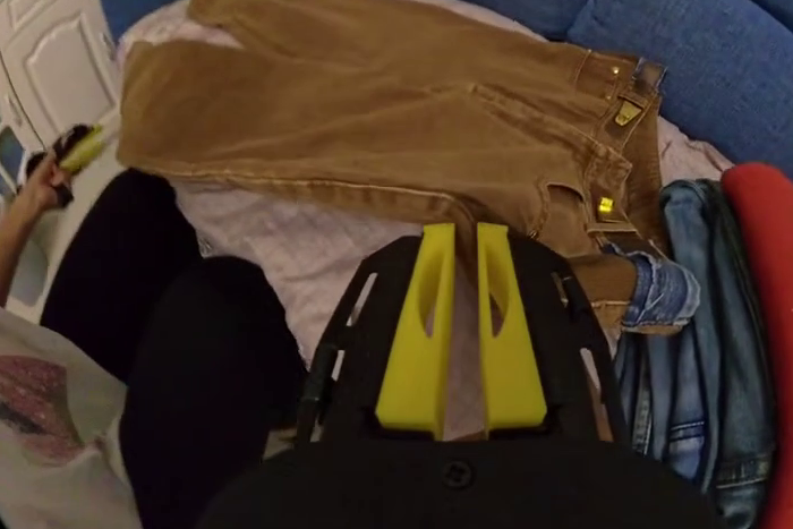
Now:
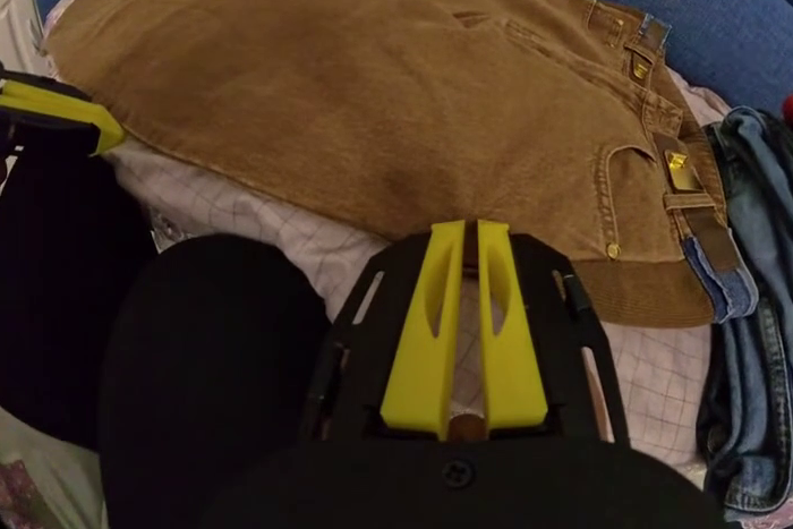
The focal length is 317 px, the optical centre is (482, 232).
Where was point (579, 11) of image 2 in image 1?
[571, 64]
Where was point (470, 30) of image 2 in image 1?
[430, 107]
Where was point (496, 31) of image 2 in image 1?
[455, 105]
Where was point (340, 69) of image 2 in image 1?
[318, 148]
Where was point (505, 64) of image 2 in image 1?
[449, 140]
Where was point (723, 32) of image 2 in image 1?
[722, 83]
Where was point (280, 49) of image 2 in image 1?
[283, 126]
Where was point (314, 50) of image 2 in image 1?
[305, 129]
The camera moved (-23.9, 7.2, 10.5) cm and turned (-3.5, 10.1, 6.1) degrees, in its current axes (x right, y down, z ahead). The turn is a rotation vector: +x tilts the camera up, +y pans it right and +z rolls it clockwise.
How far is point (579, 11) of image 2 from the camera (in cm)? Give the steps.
Match in image 1: (571, 64)
Lens distortion: too large to triangulate
Depth by eye ≈ 81.3 cm
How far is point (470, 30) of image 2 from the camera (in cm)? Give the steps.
Match in image 1: (430, 107)
Lens distortion: too large to triangulate
Depth by eye ≈ 51.5 cm
